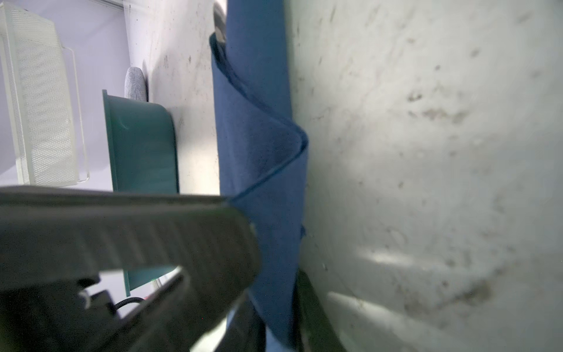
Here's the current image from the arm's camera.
(1) How do the spot at pixel (358, 77) and the spot at pixel (95, 13) compare, which is closer to the camera?
A) the spot at pixel (358, 77)
B) the spot at pixel (95, 13)
Solution: A) the spot at pixel (358, 77)
(2) Determine whether the spot at pixel (506, 133) or the spot at pixel (64, 43) is closer to the camera.
A) the spot at pixel (506, 133)
B) the spot at pixel (64, 43)
Solution: A) the spot at pixel (506, 133)
(3) In the actual world, the spot at pixel (64, 43) is how far from the spot at pixel (358, 77)?
A) 784 mm
B) 1334 mm
Solution: A) 784 mm
